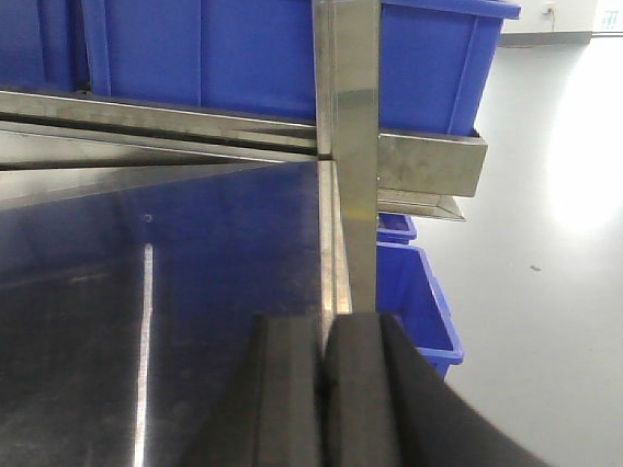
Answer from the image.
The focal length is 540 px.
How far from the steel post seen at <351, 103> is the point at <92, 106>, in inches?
10.8

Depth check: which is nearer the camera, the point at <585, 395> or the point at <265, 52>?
point at <265, 52>

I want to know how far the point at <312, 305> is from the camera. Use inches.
13.5

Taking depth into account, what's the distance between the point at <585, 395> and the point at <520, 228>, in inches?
40.5

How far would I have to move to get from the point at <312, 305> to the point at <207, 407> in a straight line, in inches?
3.7

